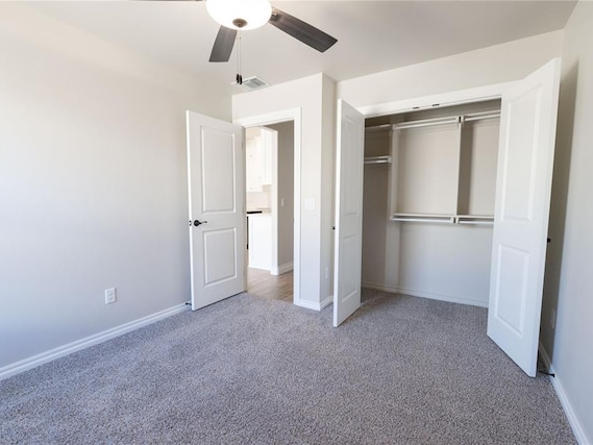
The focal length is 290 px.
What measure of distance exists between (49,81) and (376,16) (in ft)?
7.67

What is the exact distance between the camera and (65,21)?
2051mm

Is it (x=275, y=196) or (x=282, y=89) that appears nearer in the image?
(x=282, y=89)

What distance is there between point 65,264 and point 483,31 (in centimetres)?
359

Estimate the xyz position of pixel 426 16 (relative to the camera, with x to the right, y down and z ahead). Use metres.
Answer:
(0.89, -1.42, 2.05)

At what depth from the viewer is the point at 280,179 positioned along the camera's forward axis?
451 cm

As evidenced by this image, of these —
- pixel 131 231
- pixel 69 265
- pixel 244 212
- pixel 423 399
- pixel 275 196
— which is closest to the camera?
pixel 423 399

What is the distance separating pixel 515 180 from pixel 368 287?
221 centimetres

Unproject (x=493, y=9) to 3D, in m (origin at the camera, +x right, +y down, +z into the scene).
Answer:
(1.30, -1.41, 1.99)

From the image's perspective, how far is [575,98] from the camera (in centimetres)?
182

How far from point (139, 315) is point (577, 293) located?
3.18 meters

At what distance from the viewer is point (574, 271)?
1707 millimetres

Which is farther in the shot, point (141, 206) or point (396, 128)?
point (396, 128)

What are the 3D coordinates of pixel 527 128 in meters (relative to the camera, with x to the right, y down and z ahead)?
(1.57, -0.64, 2.04)

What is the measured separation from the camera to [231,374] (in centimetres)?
195

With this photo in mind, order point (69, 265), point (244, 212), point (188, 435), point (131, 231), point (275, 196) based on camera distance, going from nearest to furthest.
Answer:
1. point (188, 435)
2. point (69, 265)
3. point (131, 231)
4. point (244, 212)
5. point (275, 196)

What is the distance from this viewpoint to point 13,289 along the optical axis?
1879 millimetres

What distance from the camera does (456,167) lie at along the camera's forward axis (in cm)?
330

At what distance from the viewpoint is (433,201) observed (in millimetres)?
3473

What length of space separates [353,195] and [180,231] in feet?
5.89

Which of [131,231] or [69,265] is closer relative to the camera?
[69,265]

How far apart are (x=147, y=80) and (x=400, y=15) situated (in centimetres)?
214

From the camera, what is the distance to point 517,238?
6.92 feet
